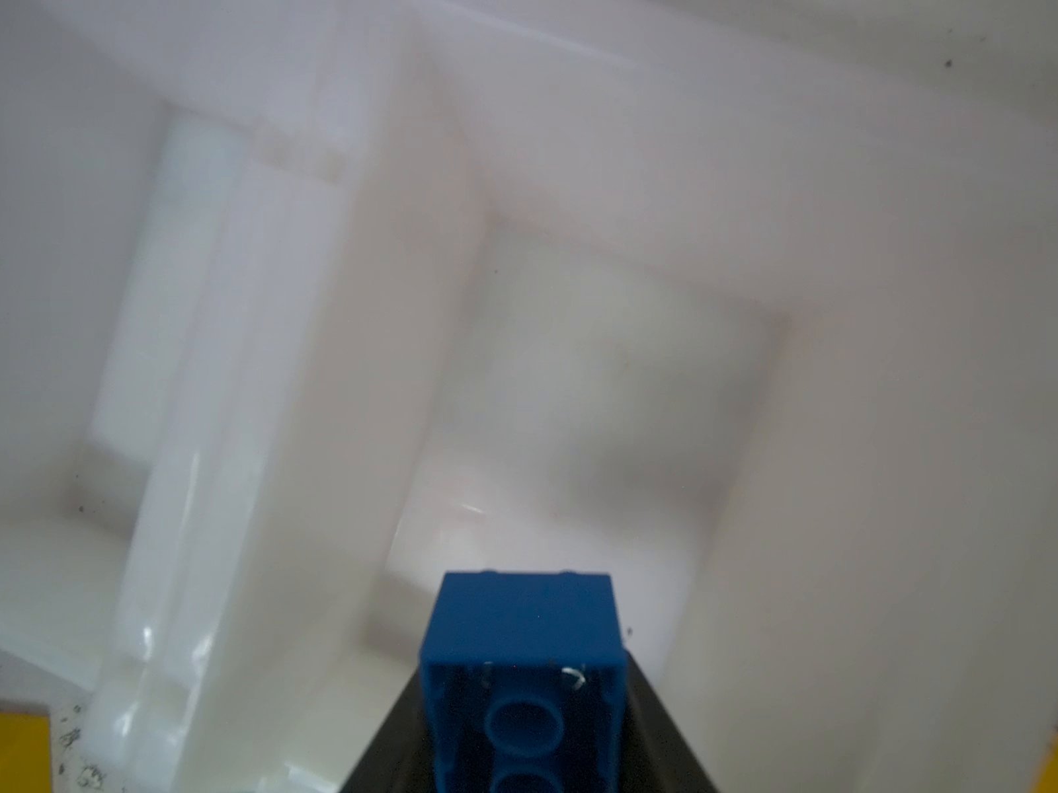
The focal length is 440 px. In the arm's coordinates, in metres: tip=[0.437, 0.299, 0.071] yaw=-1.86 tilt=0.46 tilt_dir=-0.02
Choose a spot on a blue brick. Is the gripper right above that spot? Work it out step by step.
Blue brick: pixel (522, 632)
Spot straight below the gripper: (521, 672)
Gap right in the image ~ 0.003 m
Gap up in the image ~ 0.018 m
Image right, in the arm's axes = (cos(yaw), sin(yaw)) = (cos(-1.86), sin(-1.86)) = (-0.285, -0.958)
Image up, in the arm's axes = (-sin(yaw), cos(yaw)) = (0.958, -0.285)
Move = gap right * image right + gap up * image up = 0.003 * (-0.285, -0.958) + 0.018 * (0.958, -0.285) = (0.016, -0.008) m
Target = tip + move = (0.437, 0.299) + (0.016, -0.008) = (0.453, 0.291) m
Length of the move = sqrt(0.016**2 + (-0.008)**2) = 0.018 m
Lined up (within 0.02 m)? 0.018 < 0.02, so yes
